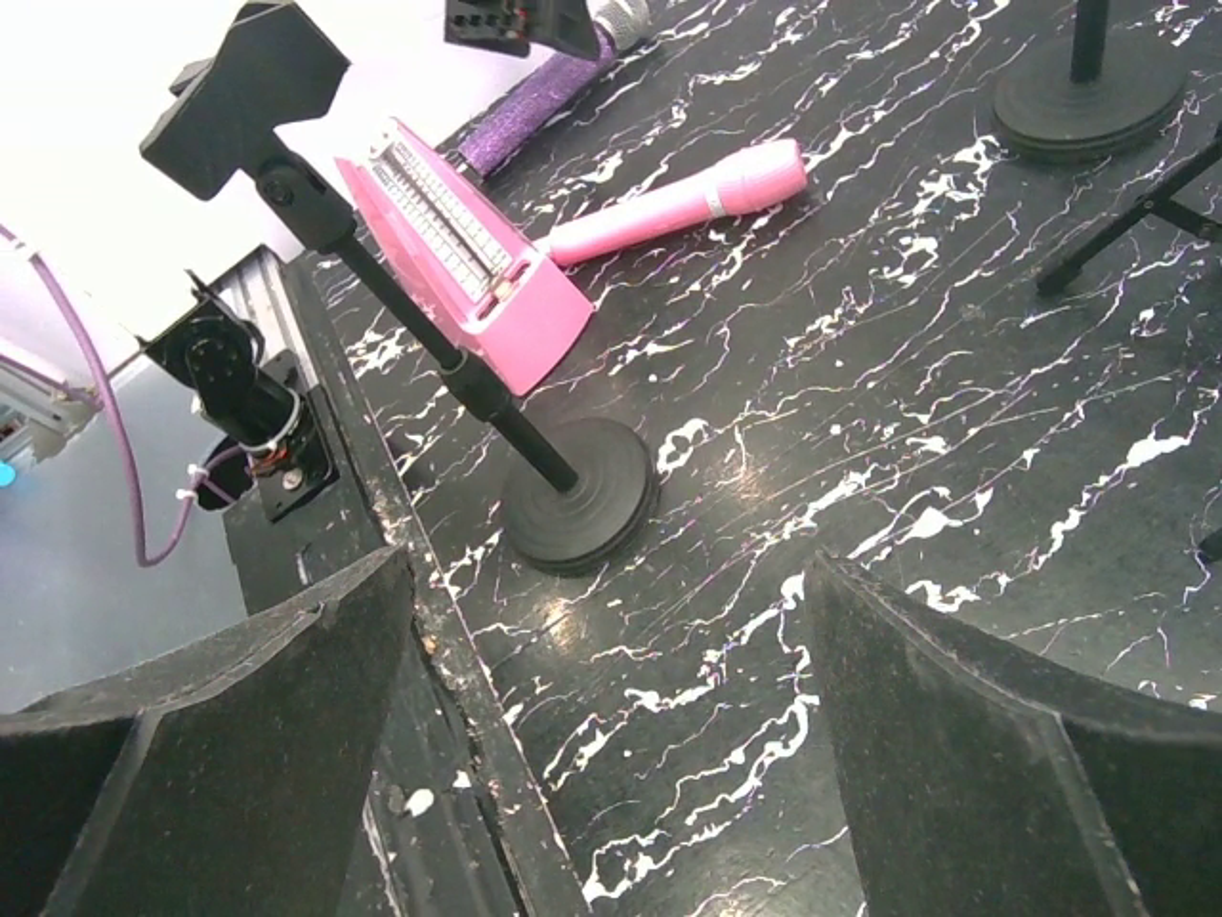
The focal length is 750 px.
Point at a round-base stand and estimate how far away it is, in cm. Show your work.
Pixel: (562, 533)
Edges: (514, 548), (642, 443)
Size in the image = √((642 − 514)² + (548 − 443)²) = 166 px
Real size ≈ 10.7 cm
Distance from the camera = focal length × real size / size in the image = 750 × 10.7 / 166 = 48.3 cm
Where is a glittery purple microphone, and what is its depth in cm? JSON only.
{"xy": [510, 113], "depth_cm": 72.6}
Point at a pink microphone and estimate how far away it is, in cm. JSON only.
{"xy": [757, 176], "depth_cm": 53.1}
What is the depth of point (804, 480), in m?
0.434
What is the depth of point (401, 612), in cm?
14.2
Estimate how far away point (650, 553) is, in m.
0.452
